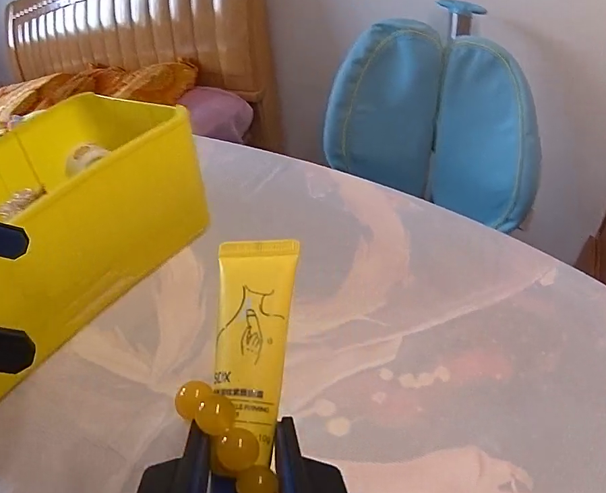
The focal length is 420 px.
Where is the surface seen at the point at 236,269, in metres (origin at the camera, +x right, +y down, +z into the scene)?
(-0.022, 0.008, 0.136)

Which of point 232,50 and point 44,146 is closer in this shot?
point 44,146

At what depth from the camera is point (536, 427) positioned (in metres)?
0.23

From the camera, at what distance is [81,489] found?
20.6cm

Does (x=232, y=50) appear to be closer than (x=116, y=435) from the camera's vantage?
No

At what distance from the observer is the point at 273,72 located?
1280 millimetres

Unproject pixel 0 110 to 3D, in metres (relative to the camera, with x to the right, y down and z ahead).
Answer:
(-1.314, -0.702, 1.436)

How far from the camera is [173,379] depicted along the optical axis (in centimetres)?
27.3

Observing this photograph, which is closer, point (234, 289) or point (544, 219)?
point (234, 289)

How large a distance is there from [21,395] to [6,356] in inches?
8.17

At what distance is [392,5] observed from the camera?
3.138ft

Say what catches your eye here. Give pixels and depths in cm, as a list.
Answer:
- yellow bin (79, 276): 28.8 cm
- tube (255, 330): 12.5 cm

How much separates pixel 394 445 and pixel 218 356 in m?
0.17

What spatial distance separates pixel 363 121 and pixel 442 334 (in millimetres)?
590

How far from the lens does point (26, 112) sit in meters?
1.43

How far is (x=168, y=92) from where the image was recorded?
1185 mm

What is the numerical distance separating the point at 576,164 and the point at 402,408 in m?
1.02

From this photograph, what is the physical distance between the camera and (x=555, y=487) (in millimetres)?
200
